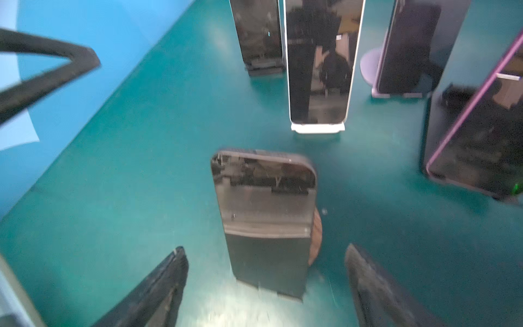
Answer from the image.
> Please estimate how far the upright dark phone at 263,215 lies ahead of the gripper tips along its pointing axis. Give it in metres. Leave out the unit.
0.040
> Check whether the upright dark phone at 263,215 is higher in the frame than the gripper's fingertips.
yes
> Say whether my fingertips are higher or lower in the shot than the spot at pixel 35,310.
higher
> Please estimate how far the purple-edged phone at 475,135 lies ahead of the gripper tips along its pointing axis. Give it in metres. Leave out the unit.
0.084
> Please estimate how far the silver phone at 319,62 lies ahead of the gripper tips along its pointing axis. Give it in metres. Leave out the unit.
0.158
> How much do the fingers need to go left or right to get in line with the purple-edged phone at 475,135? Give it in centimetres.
right 18.8
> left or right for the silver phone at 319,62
right
